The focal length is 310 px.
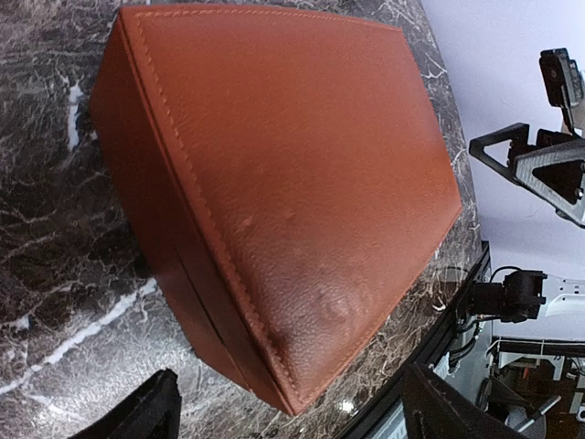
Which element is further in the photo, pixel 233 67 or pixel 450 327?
pixel 450 327

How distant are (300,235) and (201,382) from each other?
13.0 cm

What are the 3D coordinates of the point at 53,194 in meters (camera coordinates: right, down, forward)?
(-0.122, -0.014, 0.134)

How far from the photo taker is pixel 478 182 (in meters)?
0.643

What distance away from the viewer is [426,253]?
0.192 meters

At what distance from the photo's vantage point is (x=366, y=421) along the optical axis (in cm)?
29.5

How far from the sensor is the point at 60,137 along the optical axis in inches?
5.37

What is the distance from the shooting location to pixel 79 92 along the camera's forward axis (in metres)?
0.143

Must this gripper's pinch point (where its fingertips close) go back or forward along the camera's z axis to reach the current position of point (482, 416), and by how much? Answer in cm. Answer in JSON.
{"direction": "back", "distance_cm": 3.6}

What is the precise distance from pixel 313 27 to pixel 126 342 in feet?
0.653

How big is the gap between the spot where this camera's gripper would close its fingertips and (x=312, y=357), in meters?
0.032

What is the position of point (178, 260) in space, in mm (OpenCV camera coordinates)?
(-44, 16, 125)

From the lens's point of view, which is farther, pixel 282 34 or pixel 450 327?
pixel 450 327

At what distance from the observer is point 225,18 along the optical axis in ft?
0.356

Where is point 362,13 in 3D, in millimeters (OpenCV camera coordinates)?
(105, -280, 352)

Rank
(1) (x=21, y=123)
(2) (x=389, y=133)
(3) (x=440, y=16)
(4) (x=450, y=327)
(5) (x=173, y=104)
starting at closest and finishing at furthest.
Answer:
(5) (x=173, y=104) < (1) (x=21, y=123) < (2) (x=389, y=133) < (4) (x=450, y=327) < (3) (x=440, y=16)

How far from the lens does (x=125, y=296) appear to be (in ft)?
0.515

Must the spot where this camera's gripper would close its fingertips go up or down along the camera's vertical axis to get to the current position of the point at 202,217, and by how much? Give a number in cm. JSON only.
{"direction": "up", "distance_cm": 5.5}

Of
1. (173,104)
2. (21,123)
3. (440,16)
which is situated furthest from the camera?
(440,16)

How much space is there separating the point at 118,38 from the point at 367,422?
0.392 meters

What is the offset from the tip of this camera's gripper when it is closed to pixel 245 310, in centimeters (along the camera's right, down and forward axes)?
(-1.6, -2.2, 1.5)

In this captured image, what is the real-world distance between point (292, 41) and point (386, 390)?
0.362m

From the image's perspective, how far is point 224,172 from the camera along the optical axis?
10.5 cm

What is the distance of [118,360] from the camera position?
0.149m

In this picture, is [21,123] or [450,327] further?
[450,327]

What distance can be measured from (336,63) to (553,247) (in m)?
0.727

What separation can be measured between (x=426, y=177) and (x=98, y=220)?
208mm
